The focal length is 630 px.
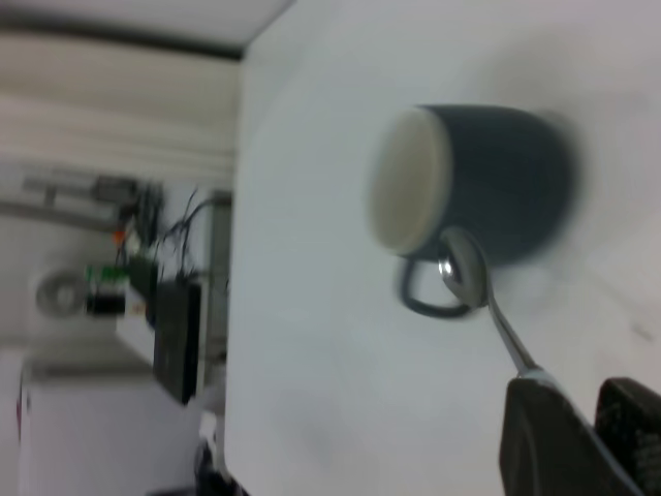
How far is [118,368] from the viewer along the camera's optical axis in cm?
300.9

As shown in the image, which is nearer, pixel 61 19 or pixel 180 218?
pixel 61 19

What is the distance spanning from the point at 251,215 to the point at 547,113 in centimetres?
52.3

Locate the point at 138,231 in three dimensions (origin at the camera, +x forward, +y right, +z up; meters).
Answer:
(2.068, -0.612, 0.072)

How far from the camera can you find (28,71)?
31.44 inches

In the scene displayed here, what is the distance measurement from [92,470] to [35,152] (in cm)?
234.6

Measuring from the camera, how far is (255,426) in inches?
30.71

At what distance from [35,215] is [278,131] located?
5.451ft

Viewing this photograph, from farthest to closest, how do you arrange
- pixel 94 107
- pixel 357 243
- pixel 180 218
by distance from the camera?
pixel 180 218 > pixel 94 107 > pixel 357 243

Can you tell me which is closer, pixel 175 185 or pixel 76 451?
pixel 175 185

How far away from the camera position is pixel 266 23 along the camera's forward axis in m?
0.81

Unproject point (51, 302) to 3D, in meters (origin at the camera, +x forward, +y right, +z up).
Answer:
(2.807, -1.215, -0.215)

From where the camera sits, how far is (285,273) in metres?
0.71

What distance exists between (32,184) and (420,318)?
1.99 metres

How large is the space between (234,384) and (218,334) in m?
0.51

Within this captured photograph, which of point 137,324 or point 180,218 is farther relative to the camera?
point 137,324

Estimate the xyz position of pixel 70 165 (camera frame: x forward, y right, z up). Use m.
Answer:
(0.878, -0.353, 0.122)

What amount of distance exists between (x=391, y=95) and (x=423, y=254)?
0.766 feet

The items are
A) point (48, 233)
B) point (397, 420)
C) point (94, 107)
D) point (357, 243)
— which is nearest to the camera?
point (397, 420)

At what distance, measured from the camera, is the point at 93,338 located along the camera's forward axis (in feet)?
9.76

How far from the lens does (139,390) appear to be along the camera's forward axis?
288.1 centimetres

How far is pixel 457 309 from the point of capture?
1.231 ft

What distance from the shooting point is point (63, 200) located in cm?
216.4
